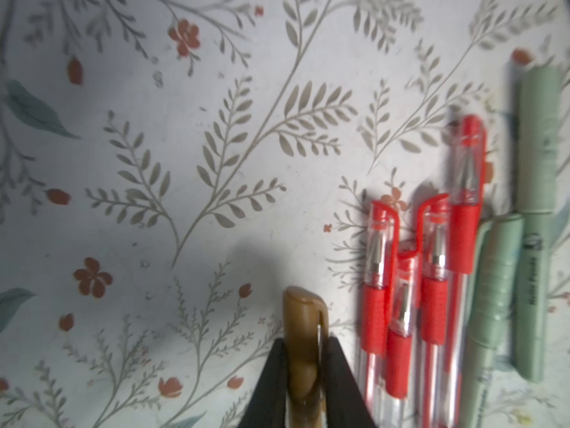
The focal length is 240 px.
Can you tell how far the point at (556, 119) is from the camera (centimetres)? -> It's roughly 9.1 centimetres from the lens.
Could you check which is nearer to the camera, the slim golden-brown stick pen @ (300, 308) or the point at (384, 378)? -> It looks like the slim golden-brown stick pen @ (300, 308) is nearer.
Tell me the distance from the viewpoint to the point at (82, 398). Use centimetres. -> It's about 12.2 centimetres away.
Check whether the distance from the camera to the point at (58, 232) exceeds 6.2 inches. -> no
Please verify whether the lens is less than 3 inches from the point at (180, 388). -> no
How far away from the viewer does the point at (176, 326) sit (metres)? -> About 0.117 metres.
